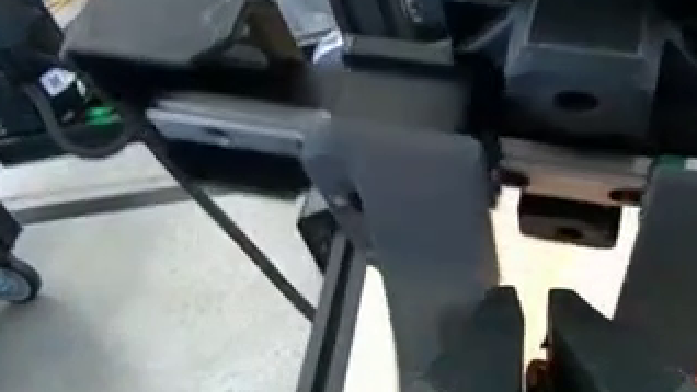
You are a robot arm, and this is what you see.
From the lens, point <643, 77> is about 10 centimetres away.
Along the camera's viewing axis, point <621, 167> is 12 centimetres out.
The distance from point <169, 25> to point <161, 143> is 3 centimetres.
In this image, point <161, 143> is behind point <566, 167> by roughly 3 centimetres.
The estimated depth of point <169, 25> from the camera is 13 centimetres.
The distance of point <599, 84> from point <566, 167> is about 2 centimetres.
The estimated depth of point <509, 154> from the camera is 12 centimetres.
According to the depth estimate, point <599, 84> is 11 centimetres from the camera.
